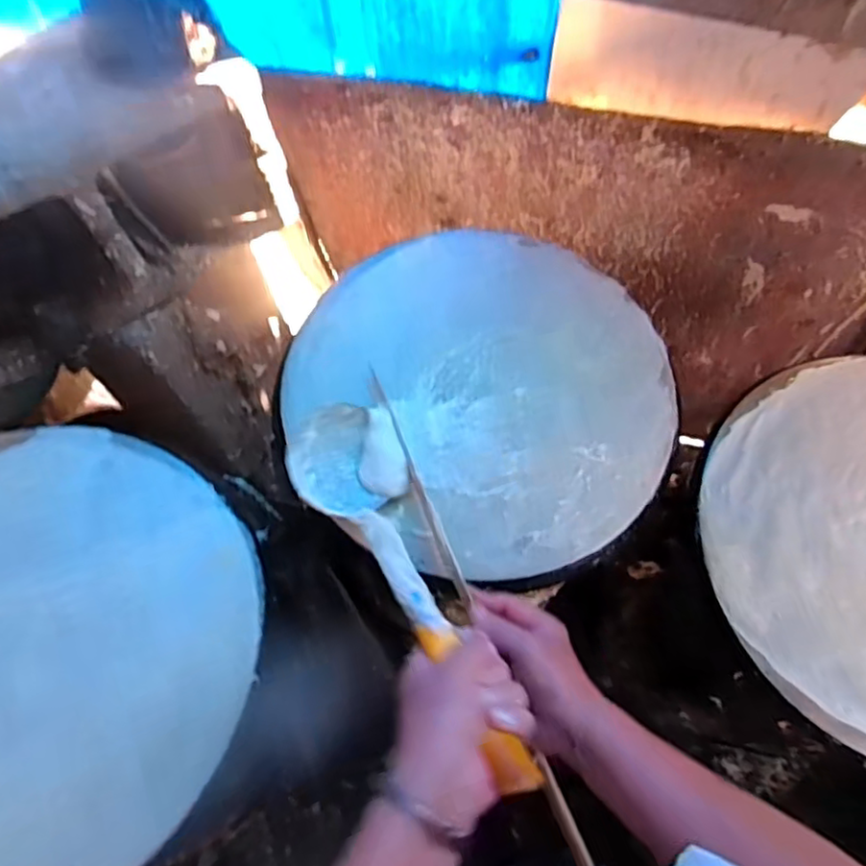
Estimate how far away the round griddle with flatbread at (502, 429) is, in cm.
62.9
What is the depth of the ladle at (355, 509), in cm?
48.2
